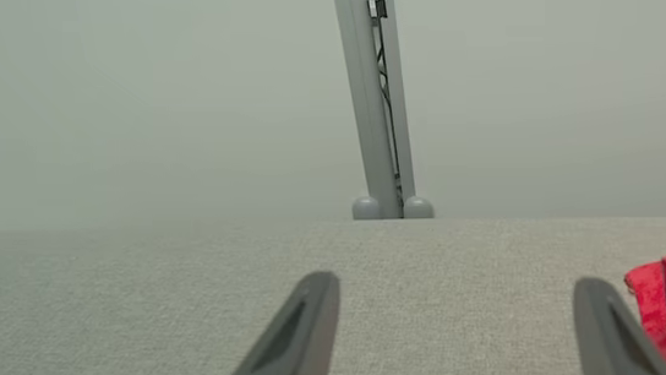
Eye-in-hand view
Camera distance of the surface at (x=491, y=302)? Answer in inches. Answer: Its depth is about 13.5 inches.
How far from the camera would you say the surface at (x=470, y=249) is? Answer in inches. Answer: Close to 16.3 inches.
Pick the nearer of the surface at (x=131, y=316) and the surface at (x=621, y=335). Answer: I'd say the surface at (x=621, y=335).
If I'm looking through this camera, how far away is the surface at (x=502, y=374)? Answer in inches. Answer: 11.3 inches.
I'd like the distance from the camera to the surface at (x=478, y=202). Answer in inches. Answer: The camera is 29.7 inches from the surface at (x=478, y=202).
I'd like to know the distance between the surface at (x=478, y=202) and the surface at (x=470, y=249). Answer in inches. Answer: Close to 13.9 inches.
